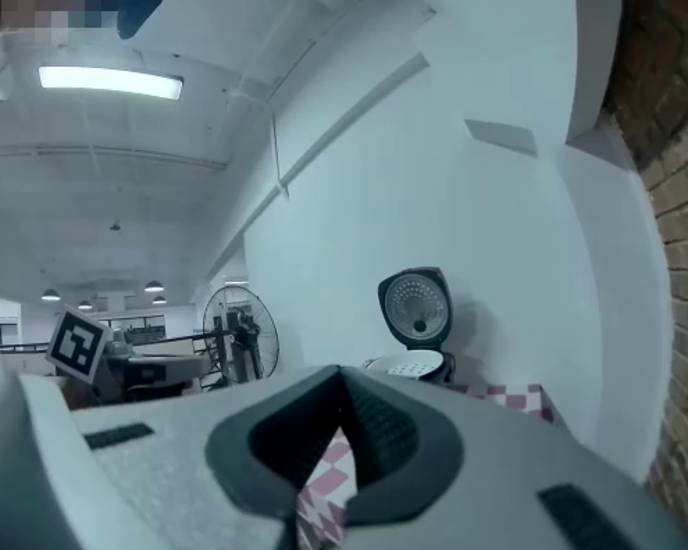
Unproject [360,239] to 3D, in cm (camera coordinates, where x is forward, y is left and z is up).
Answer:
(102.8, -8.2, 17.6)

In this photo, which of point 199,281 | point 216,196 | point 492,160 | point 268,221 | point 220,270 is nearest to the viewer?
point 492,160

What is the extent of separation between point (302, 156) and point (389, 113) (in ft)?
2.109

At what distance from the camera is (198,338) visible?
2507 mm

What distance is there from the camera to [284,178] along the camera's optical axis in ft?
4.715

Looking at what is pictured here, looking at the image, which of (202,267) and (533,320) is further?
(202,267)

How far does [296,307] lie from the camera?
1.480 meters

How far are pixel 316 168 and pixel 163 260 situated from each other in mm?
5807

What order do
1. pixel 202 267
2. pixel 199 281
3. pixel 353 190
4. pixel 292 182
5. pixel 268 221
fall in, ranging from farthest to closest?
pixel 199 281 → pixel 202 267 → pixel 268 221 → pixel 292 182 → pixel 353 190

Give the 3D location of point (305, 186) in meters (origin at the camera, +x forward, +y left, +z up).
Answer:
(1.342, 0.265, 0.598)

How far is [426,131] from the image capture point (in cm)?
73.6

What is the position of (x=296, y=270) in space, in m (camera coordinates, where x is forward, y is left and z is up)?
(1.450, 0.332, 0.033)

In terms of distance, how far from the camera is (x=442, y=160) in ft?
2.319

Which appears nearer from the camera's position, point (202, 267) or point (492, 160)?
point (492, 160)

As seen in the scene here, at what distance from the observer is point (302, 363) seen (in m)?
1.473

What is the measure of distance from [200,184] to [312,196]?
2831 millimetres

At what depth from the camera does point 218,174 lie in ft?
9.039

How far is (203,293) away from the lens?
16.572 feet

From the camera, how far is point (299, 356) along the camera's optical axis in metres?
1.493

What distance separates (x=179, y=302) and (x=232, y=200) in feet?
19.814

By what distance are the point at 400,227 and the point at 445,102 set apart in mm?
569

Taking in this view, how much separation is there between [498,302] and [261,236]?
1.845 meters

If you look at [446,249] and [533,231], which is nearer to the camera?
[533,231]
